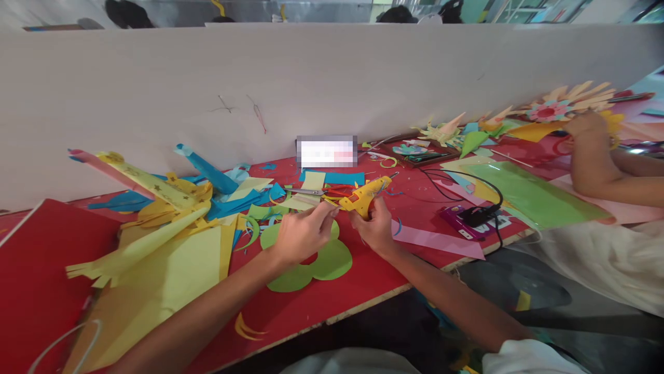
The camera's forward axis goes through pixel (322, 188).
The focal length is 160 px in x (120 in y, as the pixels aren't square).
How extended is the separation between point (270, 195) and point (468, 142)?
0.77 m

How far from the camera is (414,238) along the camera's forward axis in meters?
0.38

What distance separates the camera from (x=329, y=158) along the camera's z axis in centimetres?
57.0

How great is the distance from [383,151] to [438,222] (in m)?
0.38

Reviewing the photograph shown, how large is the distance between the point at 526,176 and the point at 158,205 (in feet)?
3.79

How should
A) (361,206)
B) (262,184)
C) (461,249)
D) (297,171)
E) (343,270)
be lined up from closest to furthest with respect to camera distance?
(361,206)
(343,270)
(461,249)
(262,184)
(297,171)

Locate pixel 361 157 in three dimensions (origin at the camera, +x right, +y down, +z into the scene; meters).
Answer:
(0.148, -0.156, 0.620)

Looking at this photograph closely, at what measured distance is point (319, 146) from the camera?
552 millimetres

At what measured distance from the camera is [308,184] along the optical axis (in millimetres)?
507

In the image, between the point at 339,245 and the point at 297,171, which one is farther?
the point at 297,171

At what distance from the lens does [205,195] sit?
47.7cm

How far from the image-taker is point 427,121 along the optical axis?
0.71 meters

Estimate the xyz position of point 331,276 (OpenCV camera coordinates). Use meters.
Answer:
(0.019, 0.223, 0.319)

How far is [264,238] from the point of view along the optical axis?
37.8 centimetres

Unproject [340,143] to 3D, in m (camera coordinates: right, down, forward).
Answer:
(0.063, -0.205, 0.564)

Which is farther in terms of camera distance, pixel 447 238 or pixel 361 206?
pixel 447 238

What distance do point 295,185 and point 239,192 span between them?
6.47 inches

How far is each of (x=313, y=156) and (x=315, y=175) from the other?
90 millimetres

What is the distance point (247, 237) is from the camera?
387 mm

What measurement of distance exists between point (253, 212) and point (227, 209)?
0.266 ft

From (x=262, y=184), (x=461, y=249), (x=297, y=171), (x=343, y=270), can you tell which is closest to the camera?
(x=343, y=270)

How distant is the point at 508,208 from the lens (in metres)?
0.45

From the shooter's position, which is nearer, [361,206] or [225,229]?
[361,206]
